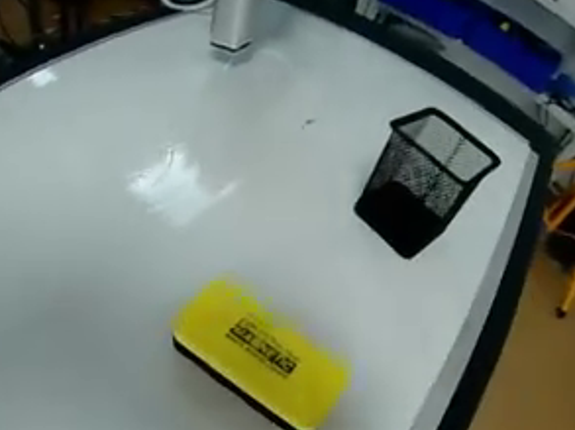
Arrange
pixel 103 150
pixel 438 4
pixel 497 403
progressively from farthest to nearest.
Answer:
pixel 438 4 > pixel 497 403 > pixel 103 150

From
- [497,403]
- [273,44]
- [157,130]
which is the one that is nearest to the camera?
[157,130]

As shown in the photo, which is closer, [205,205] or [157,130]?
[205,205]

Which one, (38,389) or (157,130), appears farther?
(157,130)

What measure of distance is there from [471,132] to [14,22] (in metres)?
2.763

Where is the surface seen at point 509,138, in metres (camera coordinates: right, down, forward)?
(0.345, -0.137, 0.583)

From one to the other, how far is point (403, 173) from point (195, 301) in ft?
0.606

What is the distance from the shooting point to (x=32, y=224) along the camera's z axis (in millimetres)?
291

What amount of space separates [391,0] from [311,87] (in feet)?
5.170

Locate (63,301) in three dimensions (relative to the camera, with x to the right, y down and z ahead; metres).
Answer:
(-0.156, 0.053, 0.254)

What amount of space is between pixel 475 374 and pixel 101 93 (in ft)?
1.541

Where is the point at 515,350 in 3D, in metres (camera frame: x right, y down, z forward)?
(0.836, 0.452, 1.281)

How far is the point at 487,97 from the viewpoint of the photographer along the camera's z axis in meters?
0.670

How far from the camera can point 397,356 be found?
0.926 feet

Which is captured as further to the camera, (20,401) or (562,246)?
(562,246)

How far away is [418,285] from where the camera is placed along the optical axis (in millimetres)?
334

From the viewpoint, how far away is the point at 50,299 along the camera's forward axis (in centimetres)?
25.3

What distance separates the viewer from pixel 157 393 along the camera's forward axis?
8.94 inches

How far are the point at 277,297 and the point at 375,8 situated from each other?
1.920 meters

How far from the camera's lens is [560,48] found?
1765 millimetres

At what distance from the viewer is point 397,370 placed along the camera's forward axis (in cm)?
27.5

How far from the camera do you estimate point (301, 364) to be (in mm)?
234

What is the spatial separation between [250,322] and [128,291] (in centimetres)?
9.3
